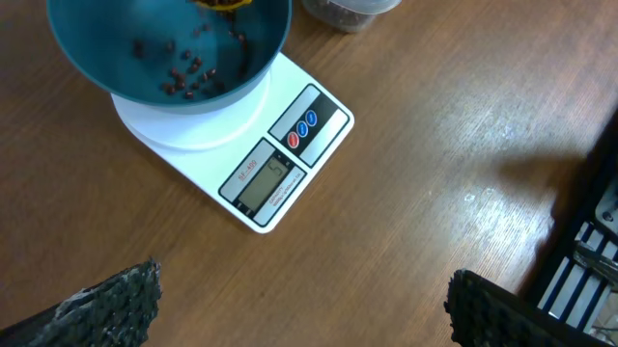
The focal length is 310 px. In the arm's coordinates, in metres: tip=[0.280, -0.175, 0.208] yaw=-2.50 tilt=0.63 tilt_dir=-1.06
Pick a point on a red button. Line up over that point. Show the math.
Red button: at (293, 136)
Where the gripper would land: (286, 245)
Gap right in the image ≈ 0.003 m
Gap up in the image ≈ 0.106 m
Image right, in the arm's axes = (cos(yaw), sin(yaw)) = (cos(-2.50), sin(-2.50)) = (-0.801, -0.598)
Image up, in the arm's axes = (-sin(yaw), cos(yaw)) = (0.598, -0.801)
Move = gap right × image right + gap up × image up = 0.003 × (-0.801, -0.598) + 0.106 × (0.598, -0.801) = (0.061, -0.087) m
New position = tip + move = (0.280, -0.175) + (0.061, -0.087) = (0.341, -0.262) m
Length of the move = √(0.061² + (-0.087)²) = 0.106 m
Lined up before moving (within 0.02 m)? 0.106 ≥ 0.02, so no
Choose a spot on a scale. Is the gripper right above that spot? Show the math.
Scale: at (252, 148)
Where the gripper would land: (286, 245)
Gap right in the image ≈ -0.035 m
Gap up in the image ≈ 0.091 m
Image right, in the arm's axes = (cos(yaw), sin(yaw)) = (cos(-2.50), sin(-2.50)) = (-0.801, -0.598)
Image up, in the arm's axes = (-sin(yaw), cos(yaw)) = (0.598, -0.801)
Move = gap right × image right + gap up × image up = -0.035 × (-0.801, -0.598) + 0.091 × (0.598, -0.801) = (0.082, -0.052) m
New position = tip + move = (0.280, -0.175) + (0.082, -0.052) = (0.362, -0.227) m
Length of the move = √(0.082² + (-0.052)²) = 0.097 m
Lined up (within 0.02 m)? 0.097 ≥ 0.02, so no
